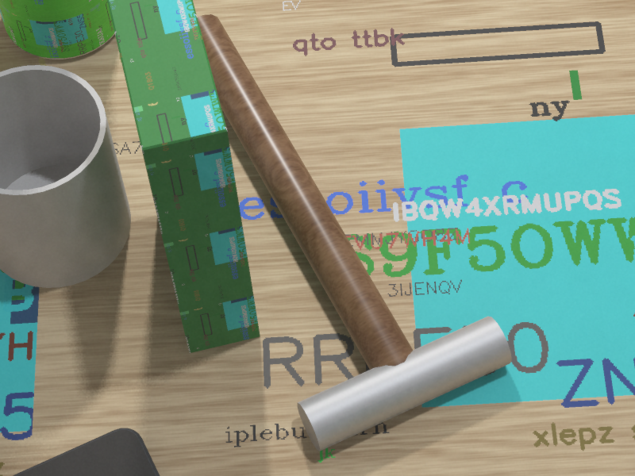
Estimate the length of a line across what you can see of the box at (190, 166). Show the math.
Physical span ≈ 3.8 cm
Opposite edges: (148, 176), (231, 157)
Span in the image = √((231 − 148)² + (176 − 157)²) = 85 px
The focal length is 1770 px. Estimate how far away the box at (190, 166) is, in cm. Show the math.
Distance from the camera = focal length × physical span / span in the image = 1770 × 3.8 / 85 = 79.1 cm
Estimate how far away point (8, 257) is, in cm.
95.0
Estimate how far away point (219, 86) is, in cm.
100.7
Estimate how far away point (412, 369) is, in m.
0.899
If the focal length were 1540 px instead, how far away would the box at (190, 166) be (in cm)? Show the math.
Distance from the camera = focal length × physical span / span in the image = 1540 × 3.8 / 85 = 68.8 cm
